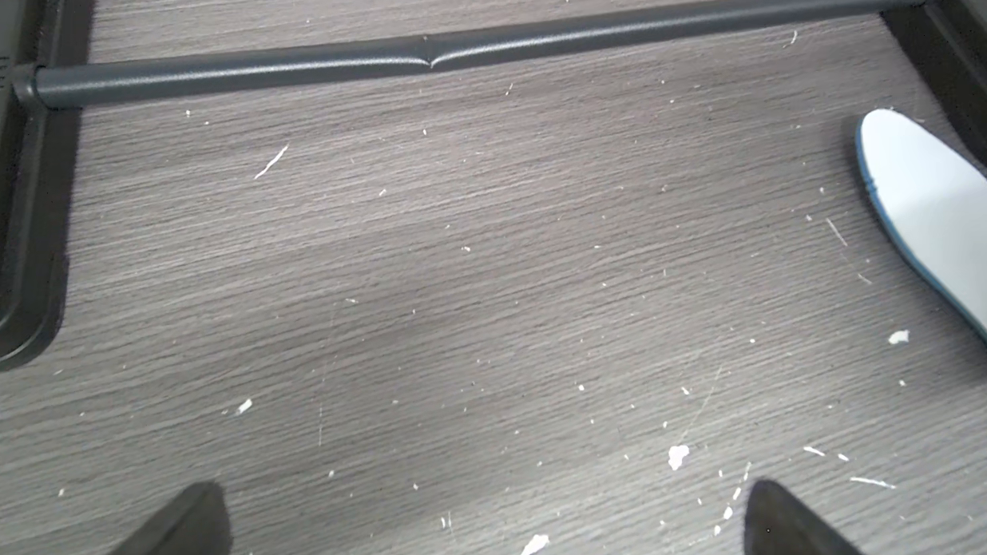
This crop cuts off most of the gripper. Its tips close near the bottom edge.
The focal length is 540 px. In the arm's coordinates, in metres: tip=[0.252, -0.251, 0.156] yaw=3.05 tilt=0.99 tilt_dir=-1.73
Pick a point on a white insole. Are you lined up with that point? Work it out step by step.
White insole: pixel (949, 220)
Spot straight below the gripper: (435, 529)
Offset right in the picture ≈ 0.275 m
Offset up in the picture ≈ 0.138 m
Picture right, in the arm's axes = (cos(yaw), sin(yaw)) = (cos(3.05), sin(3.05)) = (-0.996, 0.091)
Picture up, in the arm's axes = (-sin(yaw), cos(yaw)) = (-0.091, -0.996)
Move = offset right × picture right + offset up × picture up = 0.275 × (-0.996, 0.091) + 0.138 × (-0.091, -0.996) = (-0.286, -0.112) m
Target = tip + move = (0.252, -0.251) + (-0.286, -0.112) = (-0.034, -0.363) m
Length of the move = √((-0.286)² + (-0.112)²) = 0.307 m
Lined up (within 0.02 m)? 0.307 ≥ 0.02, so no
